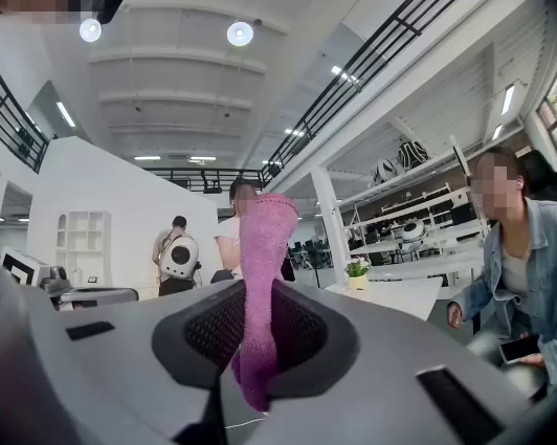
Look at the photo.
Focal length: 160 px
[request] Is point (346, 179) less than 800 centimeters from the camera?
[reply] yes
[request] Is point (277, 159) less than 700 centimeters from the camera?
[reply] yes
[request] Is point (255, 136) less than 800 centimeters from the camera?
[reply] yes
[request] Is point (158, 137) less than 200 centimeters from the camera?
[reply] no
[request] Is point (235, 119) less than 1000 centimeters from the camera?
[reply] yes
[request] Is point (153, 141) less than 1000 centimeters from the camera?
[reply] yes
